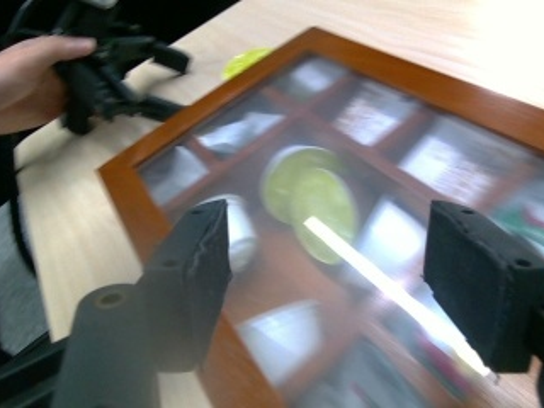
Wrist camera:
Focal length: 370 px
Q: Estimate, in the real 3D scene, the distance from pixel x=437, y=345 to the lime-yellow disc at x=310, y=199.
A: About 94 millimetres, straight-line.
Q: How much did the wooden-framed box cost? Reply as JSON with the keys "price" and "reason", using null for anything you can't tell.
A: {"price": null, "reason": "The photo does not show what the box cost."}
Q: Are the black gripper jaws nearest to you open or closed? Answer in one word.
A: Open
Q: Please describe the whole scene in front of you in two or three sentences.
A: A wooden-framed box with a clear top and several compartments sits on a pale wood-grain table, with lime-yellow round shapes and a white cup-like shape seen over the middle of it. Black gripper jaws reach in from the left and right edges, and a bright white strip runs diagonally across the box. At the upper left, a hand is next to another black device, and the picture is somewhat blurry.
